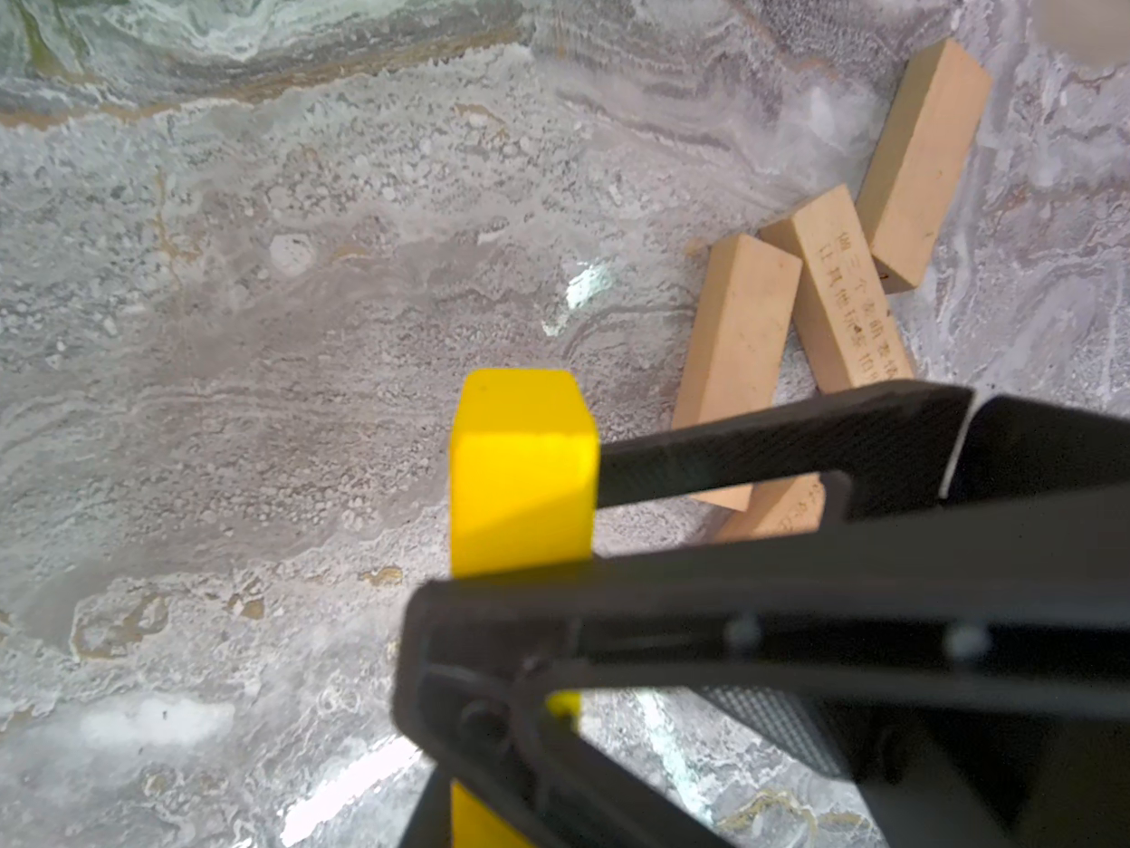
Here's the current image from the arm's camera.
the wood block at [914, 169] tip-to-tip length (meters): 0.077
the wood block at [914, 169] / the yellow block at [521, 426] distance (meters): 0.209
range to the yellow block at [521, 426] (meters): 0.058
the wood block at [914, 169] physical width (meters): 0.029
